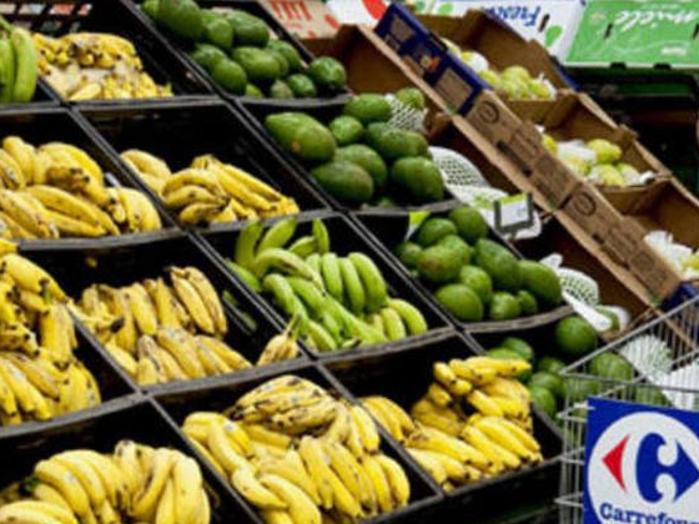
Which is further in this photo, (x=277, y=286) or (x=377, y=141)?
(x=377, y=141)

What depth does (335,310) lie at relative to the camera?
190 inches

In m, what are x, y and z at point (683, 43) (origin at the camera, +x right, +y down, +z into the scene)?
(1.49, -0.98, 7.65)

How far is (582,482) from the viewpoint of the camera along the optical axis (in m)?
3.93

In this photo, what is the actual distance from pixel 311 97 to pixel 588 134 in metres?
1.92

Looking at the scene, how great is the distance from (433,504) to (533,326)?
1201 mm

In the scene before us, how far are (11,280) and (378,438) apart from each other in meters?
1.04

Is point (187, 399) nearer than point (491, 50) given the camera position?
Yes

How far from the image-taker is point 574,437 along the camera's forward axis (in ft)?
15.4

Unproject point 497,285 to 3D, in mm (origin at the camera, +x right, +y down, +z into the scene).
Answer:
(473, 74, 5470)

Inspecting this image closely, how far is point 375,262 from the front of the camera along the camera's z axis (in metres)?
5.25

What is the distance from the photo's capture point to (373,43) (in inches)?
257

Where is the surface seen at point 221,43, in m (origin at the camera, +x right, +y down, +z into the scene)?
(-0.42, -0.72, 5.66)

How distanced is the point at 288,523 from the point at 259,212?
1.43m

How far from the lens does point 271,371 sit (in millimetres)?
4411

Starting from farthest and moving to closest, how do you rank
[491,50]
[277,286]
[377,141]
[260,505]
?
1. [491,50]
2. [377,141]
3. [277,286]
4. [260,505]

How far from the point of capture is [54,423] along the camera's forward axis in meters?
3.77

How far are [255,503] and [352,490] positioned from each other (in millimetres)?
320

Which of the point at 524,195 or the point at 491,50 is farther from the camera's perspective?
the point at 491,50

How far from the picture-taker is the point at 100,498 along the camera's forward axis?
3.69 metres

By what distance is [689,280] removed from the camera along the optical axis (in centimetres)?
616

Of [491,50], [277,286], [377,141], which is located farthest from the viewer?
[491,50]

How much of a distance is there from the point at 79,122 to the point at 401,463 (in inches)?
54.4
